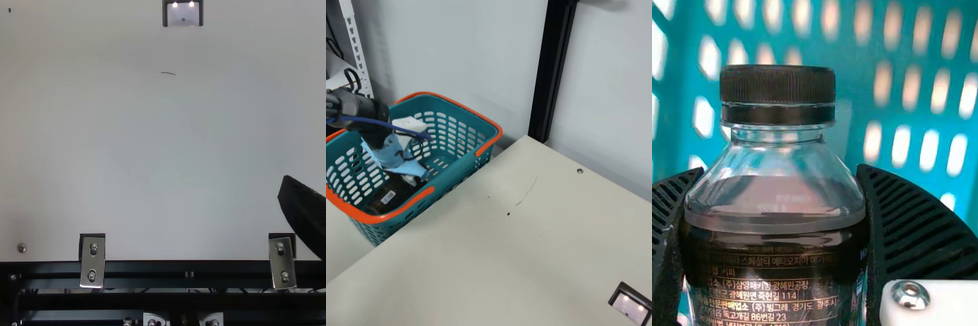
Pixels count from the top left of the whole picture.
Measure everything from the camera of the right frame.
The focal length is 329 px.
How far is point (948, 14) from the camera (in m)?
0.194
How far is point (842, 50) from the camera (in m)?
0.200
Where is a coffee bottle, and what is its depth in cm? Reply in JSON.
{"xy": [778, 274], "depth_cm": 8.9}
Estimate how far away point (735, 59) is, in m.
0.204
